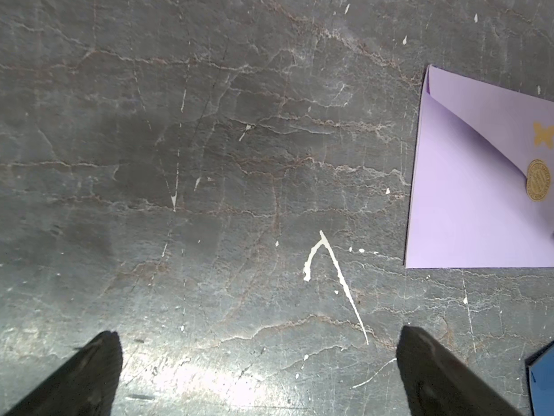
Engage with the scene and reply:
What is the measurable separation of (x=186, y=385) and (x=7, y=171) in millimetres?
112

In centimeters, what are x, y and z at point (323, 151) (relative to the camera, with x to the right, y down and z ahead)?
(2.4, -2.8, 15.4)

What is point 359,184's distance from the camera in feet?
0.542

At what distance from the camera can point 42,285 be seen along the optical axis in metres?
0.115

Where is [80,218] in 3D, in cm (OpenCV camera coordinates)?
(-7.9, 0.4, 11.7)

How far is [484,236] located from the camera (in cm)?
20.7

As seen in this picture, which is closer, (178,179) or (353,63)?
(178,179)

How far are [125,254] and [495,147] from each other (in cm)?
22.6

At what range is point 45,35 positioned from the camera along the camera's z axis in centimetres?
10.4

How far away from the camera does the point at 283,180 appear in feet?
0.486

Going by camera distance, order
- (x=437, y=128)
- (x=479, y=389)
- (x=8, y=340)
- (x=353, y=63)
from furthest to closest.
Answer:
1. (x=437, y=128)
2. (x=353, y=63)
3. (x=8, y=340)
4. (x=479, y=389)

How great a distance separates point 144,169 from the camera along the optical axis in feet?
0.406

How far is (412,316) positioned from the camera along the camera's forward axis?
0.191 metres

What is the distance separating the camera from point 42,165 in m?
0.110

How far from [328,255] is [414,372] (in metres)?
0.074

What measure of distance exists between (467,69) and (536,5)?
7.8 centimetres

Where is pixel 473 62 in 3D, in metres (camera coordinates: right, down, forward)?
(0.121, -0.085, 0.186)

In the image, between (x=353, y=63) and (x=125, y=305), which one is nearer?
(x=125, y=305)

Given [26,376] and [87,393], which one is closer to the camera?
[87,393]

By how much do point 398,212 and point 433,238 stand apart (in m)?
0.031

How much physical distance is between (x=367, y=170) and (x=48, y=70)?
0.498ft

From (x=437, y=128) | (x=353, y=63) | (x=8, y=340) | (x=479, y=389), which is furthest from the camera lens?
(x=437, y=128)

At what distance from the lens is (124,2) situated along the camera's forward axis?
11.2cm
